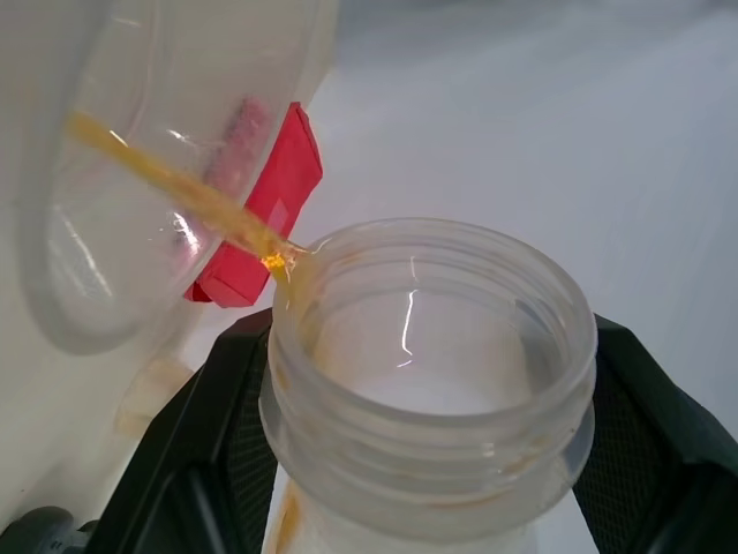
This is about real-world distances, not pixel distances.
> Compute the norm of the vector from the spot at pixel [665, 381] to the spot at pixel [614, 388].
The spot at pixel [665, 381] and the spot at pixel [614, 388] sit about 8 mm from each other.
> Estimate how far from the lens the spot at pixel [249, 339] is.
The estimated depth of the spot at pixel [249, 339] from the camera is 75 mm.
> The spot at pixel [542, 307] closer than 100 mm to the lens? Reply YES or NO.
YES.
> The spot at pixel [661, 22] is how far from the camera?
The spot at pixel [661, 22] appears at a camera distance of 814 mm.
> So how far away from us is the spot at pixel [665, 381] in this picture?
Along the camera's viewing axis, the spot at pixel [665, 381] is 69 mm out.
